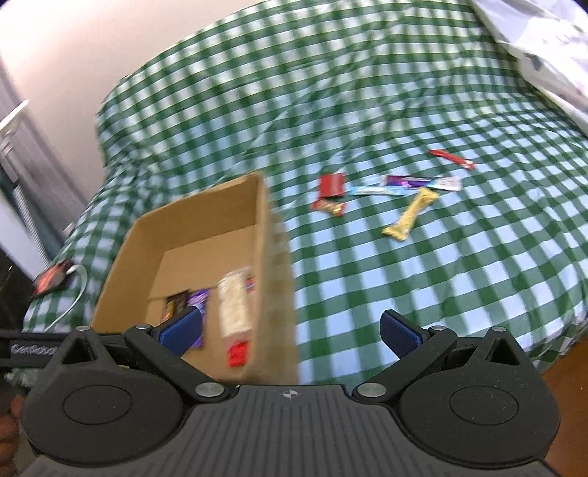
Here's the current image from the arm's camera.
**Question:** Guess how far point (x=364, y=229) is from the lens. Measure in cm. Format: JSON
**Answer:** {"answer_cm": 44.3}

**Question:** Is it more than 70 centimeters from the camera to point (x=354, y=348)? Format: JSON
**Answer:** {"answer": false}

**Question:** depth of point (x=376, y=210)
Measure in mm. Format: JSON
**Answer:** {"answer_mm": 461}

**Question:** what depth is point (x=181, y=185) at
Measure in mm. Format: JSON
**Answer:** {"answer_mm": 715}

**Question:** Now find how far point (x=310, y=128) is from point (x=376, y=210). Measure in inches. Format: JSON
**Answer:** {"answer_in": 11.0}

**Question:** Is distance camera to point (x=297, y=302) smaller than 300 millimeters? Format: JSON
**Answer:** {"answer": false}

